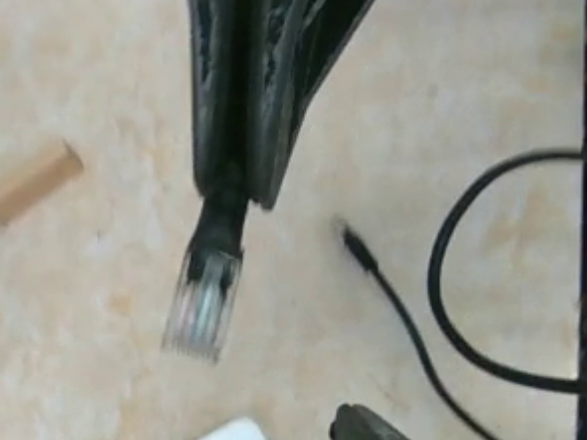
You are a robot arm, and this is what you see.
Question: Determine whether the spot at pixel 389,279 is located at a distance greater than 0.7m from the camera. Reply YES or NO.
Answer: NO

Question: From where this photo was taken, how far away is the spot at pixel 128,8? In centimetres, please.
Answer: The spot at pixel 128,8 has a depth from the camera of 67.6cm.

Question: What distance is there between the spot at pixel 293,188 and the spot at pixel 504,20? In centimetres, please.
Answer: In the real scene, the spot at pixel 293,188 and the spot at pixel 504,20 are separated by 16.4cm, point to point.

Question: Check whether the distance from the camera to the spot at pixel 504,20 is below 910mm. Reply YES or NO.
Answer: YES

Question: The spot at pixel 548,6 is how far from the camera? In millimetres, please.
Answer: Looking through the camera, the spot at pixel 548,6 is about 565mm away.

